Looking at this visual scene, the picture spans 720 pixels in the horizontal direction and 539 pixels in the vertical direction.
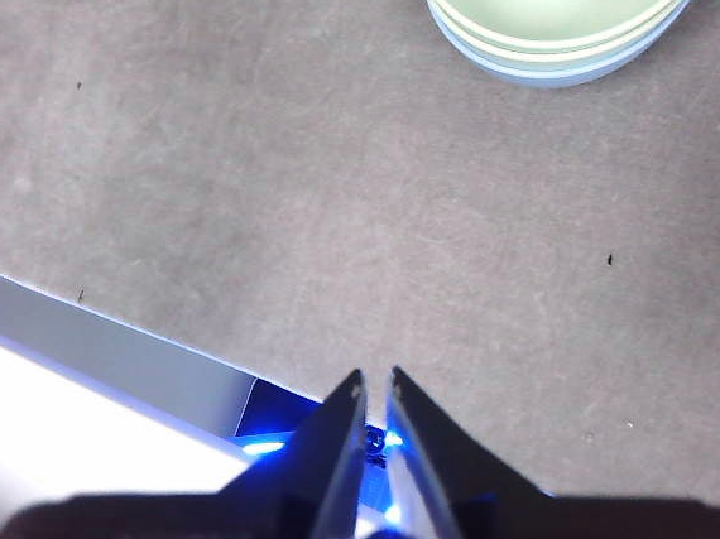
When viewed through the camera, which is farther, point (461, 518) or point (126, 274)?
point (126, 274)

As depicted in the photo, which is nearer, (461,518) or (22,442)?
(461,518)

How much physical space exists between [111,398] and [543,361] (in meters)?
0.287

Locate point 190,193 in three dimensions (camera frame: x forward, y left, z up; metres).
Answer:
(0.391, 0.115, 0.051)

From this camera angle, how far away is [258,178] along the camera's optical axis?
376 mm

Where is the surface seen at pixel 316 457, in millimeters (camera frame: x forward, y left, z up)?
(88, 7, -29)

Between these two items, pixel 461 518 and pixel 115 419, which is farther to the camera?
pixel 115 419

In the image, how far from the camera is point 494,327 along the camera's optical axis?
317 millimetres

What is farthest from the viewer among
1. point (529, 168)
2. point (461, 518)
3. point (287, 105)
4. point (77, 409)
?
point (77, 409)

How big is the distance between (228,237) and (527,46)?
0.711 ft

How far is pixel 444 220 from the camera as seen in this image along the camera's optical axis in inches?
13.14

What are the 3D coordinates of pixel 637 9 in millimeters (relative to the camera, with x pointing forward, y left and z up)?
(292, -143, 134)

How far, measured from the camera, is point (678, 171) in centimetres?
29.7

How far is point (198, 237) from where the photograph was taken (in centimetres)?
38.5

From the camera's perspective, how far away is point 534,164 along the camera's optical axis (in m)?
0.321

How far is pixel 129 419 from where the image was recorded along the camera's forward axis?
1.280 feet

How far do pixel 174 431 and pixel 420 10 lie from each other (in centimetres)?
31.2

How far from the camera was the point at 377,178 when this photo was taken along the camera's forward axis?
13.81 inches

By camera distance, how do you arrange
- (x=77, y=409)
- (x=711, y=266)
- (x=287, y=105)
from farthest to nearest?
(x=77, y=409) → (x=287, y=105) → (x=711, y=266)

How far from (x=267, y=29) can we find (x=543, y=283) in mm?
248

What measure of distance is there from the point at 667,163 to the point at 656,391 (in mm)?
120

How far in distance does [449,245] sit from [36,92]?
34.2 cm

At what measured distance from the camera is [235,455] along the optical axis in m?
0.364
